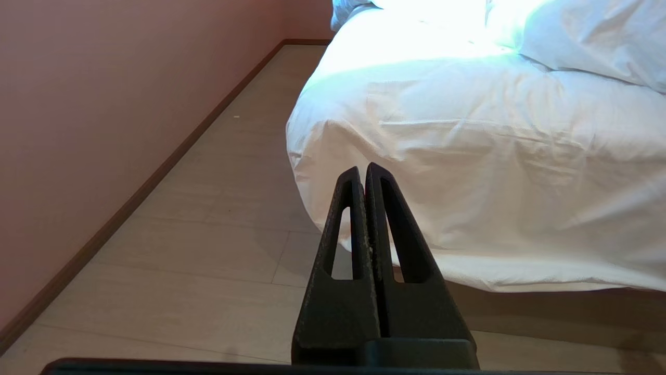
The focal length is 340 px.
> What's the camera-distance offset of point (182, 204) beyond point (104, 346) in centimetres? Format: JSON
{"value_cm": 34.7}
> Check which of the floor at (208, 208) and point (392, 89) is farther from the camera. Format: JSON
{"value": "floor at (208, 208)"}
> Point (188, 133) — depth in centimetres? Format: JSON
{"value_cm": 135.8}
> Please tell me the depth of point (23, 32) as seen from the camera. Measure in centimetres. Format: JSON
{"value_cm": 72.4}
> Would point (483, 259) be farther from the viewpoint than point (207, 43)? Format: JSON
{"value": false}
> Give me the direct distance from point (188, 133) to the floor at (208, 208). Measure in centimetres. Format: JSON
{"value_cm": 44.9}
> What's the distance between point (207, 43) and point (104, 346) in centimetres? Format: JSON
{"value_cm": 119.5}
